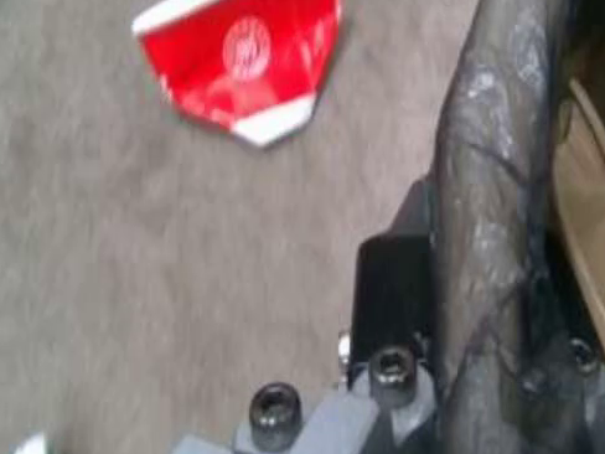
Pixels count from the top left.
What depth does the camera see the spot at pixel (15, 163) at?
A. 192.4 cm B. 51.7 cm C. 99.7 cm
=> B
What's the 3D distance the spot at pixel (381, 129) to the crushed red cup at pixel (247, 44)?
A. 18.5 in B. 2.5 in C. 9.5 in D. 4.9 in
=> D
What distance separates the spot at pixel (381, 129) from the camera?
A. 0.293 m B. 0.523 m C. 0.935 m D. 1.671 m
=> B
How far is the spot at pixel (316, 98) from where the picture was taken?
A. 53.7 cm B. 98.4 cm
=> A
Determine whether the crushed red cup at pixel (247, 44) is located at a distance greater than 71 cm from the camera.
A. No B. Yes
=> A
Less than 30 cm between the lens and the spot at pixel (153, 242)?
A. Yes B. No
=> B
